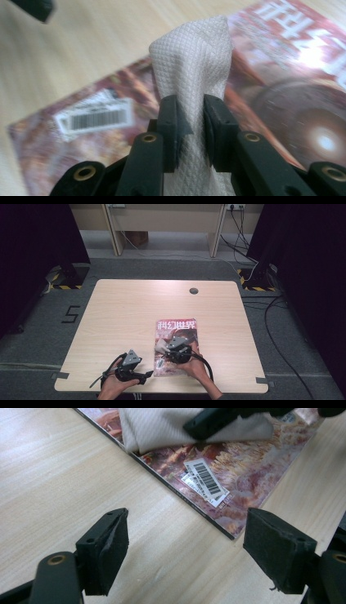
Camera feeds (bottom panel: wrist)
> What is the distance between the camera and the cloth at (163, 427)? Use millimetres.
143 millimetres
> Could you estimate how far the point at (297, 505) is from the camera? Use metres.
0.151 metres
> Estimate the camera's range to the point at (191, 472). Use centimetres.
14.7 centimetres
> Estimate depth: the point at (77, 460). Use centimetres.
14.9 centimetres
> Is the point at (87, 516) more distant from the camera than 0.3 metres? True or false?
false
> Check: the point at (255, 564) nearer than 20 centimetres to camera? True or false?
true
